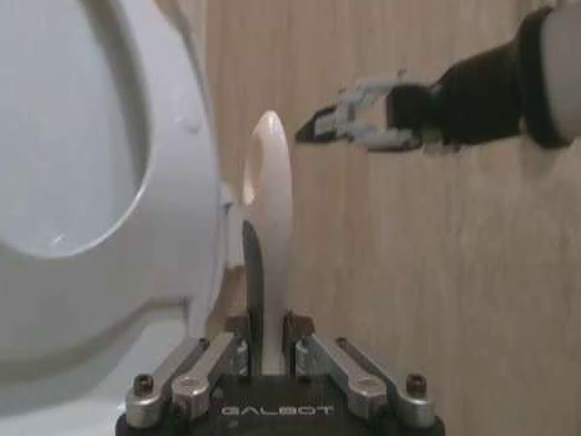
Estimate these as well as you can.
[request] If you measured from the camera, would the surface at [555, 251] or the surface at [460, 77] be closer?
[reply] The surface at [460, 77].
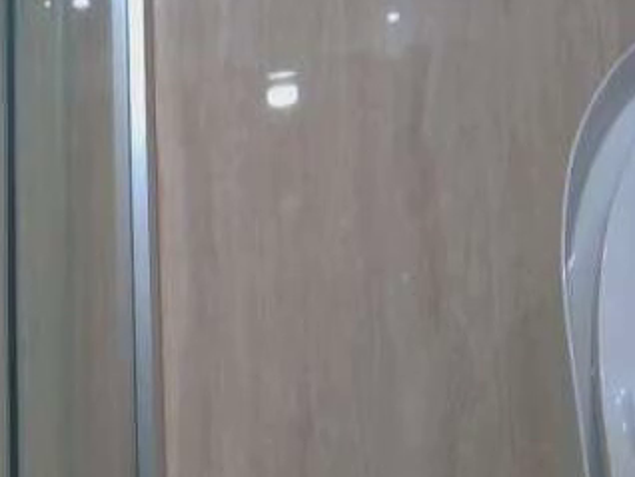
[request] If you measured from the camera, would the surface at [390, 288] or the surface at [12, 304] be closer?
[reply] The surface at [12, 304].
